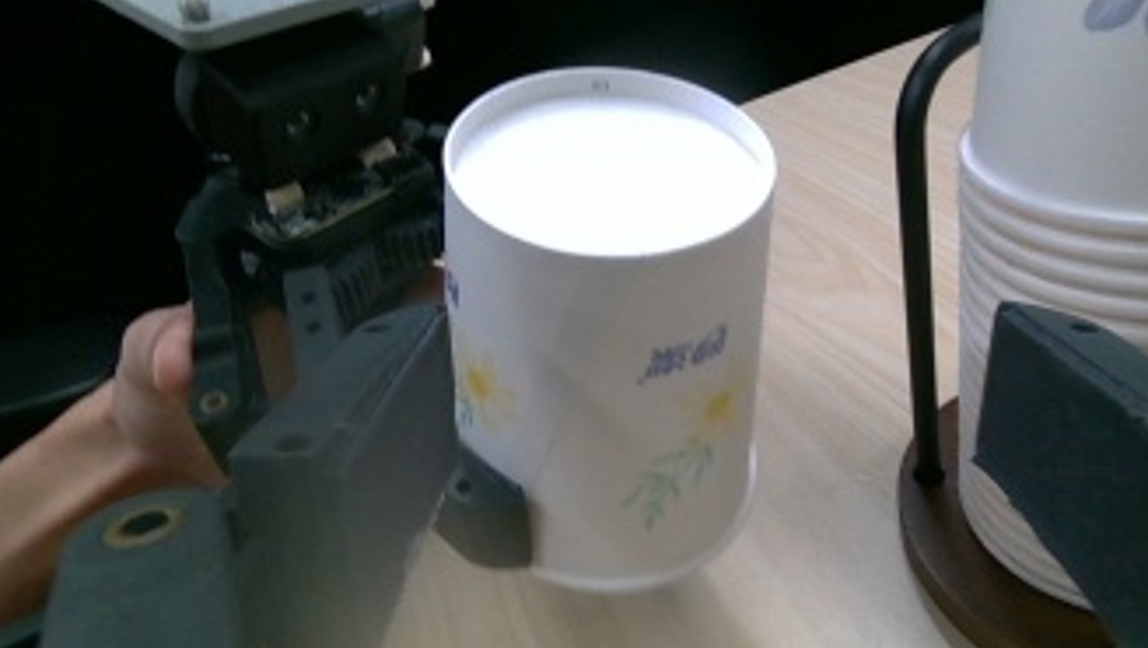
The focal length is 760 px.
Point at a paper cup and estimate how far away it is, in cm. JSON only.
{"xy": [607, 162], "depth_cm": 12.4}
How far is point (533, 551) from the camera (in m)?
0.148
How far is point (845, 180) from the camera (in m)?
0.397
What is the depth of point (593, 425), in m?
0.126
